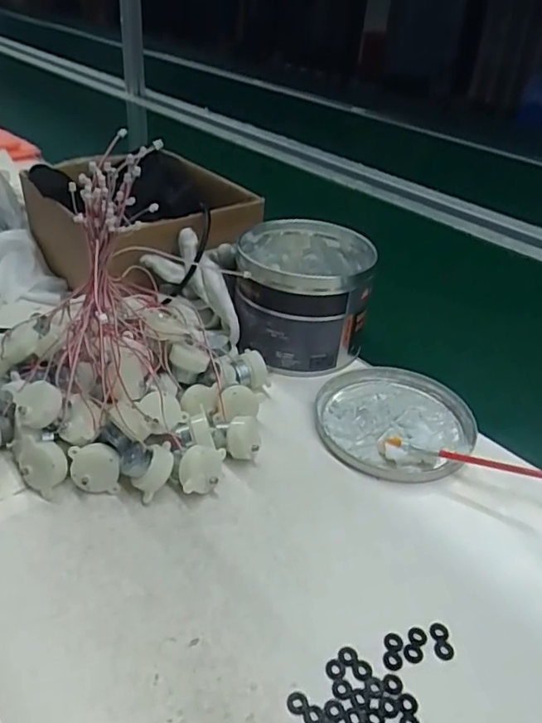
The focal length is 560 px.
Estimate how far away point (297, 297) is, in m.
0.501
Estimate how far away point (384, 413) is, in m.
0.463
